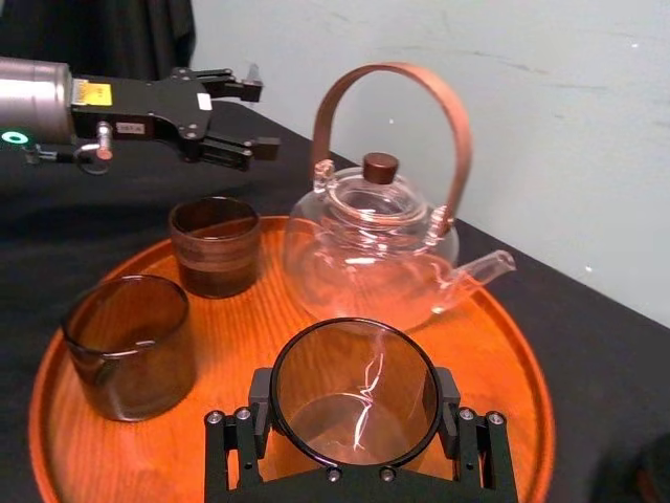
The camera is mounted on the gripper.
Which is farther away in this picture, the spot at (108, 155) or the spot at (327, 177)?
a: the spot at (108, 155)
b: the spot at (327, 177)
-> b: the spot at (327, 177)
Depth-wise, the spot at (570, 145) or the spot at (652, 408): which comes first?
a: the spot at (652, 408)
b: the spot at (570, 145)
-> a: the spot at (652, 408)
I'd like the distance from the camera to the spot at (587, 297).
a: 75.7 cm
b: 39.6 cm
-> b: 39.6 cm
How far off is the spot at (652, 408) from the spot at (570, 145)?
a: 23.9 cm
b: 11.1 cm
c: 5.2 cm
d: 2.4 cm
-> a: 23.9 cm
